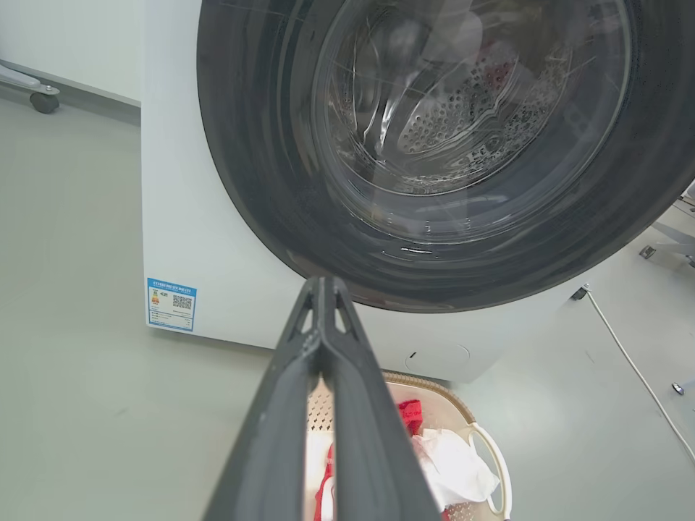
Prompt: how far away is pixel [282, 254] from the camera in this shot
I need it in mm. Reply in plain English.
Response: I'd say 467 mm.

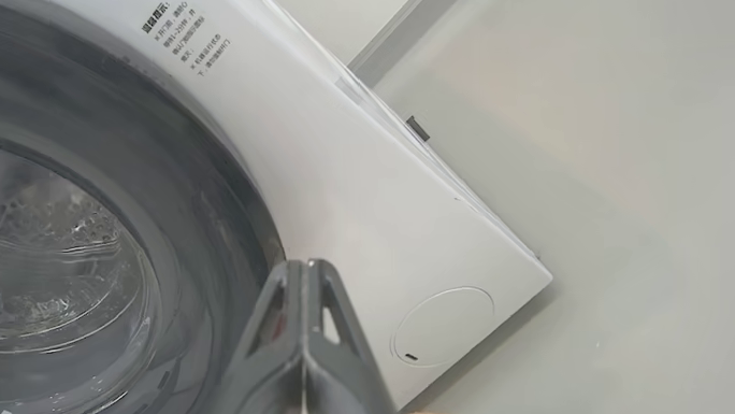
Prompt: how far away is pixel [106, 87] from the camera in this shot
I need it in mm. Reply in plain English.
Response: I'd say 320 mm.

